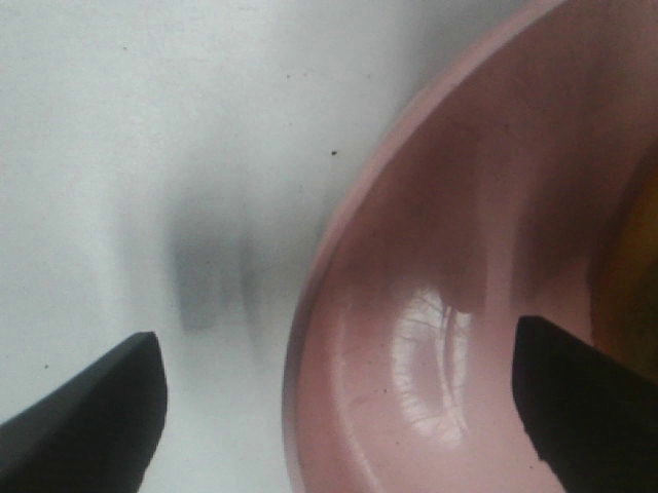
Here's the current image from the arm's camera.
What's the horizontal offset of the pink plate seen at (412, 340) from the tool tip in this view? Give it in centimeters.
right 2.2 cm
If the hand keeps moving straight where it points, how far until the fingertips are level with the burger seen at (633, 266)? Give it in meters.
0.011 m
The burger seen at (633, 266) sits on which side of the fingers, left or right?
right
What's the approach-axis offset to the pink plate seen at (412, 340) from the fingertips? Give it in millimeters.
16 mm
